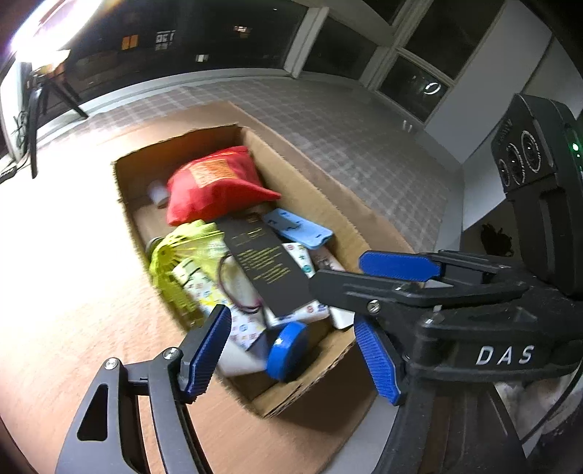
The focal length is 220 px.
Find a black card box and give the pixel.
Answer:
[270, 262]

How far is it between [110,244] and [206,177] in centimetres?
14.6

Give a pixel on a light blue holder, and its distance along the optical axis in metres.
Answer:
(297, 226), 0.231 metres

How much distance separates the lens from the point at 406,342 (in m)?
0.060

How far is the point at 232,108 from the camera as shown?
0.427 metres

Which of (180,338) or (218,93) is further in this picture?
(218,93)

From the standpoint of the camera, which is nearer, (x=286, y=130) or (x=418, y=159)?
(x=286, y=130)

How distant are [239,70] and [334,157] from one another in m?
0.487

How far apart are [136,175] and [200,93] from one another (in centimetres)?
39.9

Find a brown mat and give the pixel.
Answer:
(73, 309)

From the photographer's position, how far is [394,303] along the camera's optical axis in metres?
0.068

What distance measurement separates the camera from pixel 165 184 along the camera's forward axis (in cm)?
22.2

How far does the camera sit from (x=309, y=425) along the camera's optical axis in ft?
0.571

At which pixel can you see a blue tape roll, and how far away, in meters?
(286, 352), 0.151 meters

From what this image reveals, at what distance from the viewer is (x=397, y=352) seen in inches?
2.58

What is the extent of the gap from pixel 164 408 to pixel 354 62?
4.572 feet

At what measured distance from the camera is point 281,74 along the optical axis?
67.2cm

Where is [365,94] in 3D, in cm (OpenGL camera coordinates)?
(40.7, 84.2, -97.7)

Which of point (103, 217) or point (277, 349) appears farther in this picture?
point (103, 217)

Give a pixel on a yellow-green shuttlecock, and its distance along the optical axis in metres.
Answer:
(182, 255), 0.166 metres

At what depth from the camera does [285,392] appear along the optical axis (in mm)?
154

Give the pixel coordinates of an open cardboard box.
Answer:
[329,216]

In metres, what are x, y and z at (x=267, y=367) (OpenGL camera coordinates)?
(-0.018, -0.093, -0.156)
